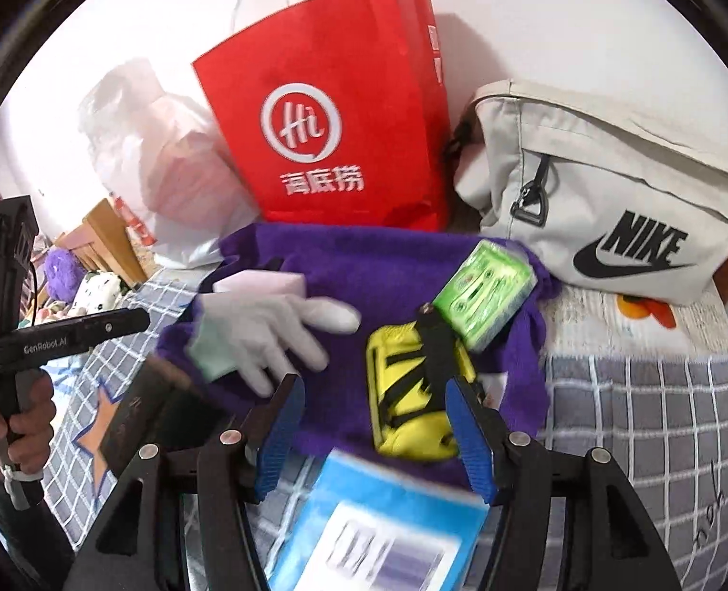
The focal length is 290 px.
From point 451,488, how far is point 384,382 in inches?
3.78

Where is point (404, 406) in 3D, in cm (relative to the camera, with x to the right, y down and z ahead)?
(2.6, 7.2, 18.1)

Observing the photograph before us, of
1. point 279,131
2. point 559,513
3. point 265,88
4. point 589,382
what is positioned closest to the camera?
point 559,513

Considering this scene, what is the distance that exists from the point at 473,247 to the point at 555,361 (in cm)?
12.4

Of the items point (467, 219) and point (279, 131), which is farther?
point (467, 219)

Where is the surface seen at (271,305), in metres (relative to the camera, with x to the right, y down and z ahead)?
(-0.072, 0.008, 0.221)

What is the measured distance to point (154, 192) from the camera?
27.2 centimetres

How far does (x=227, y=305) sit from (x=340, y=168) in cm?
16.2

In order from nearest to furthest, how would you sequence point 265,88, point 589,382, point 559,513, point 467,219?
point 559,513, point 589,382, point 265,88, point 467,219

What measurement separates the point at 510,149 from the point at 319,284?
0.227m

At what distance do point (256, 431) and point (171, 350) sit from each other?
0.252m

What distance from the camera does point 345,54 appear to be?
17.5 centimetres

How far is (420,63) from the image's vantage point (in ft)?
0.601

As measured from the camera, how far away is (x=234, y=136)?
271 mm

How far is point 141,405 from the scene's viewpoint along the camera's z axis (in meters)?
0.181

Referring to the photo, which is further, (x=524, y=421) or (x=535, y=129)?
(x=535, y=129)

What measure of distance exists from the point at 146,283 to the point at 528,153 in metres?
0.572

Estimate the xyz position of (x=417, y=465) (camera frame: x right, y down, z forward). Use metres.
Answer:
(0.030, 0.098, 0.148)

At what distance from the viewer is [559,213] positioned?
19.8cm

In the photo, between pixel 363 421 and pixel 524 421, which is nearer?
pixel 524 421

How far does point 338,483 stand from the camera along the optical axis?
127mm

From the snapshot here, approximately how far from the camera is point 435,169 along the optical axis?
249mm

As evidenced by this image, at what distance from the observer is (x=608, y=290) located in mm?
212
